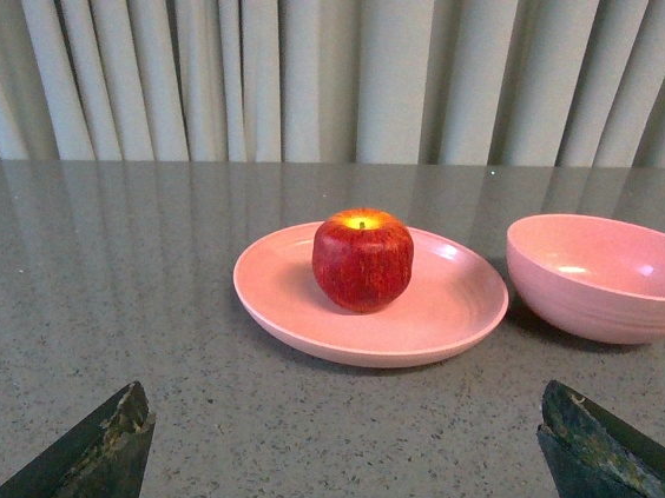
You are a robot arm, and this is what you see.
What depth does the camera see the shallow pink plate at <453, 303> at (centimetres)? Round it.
Approx. 35 centimetres.
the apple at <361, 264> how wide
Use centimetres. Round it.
Approx. 7 centimetres.
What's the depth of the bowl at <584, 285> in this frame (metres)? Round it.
Approx. 0.28 metres.
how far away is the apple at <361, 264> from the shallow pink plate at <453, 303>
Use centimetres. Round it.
Approx. 9 centimetres.
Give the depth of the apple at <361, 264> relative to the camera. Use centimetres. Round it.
Approx. 30 centimetres.
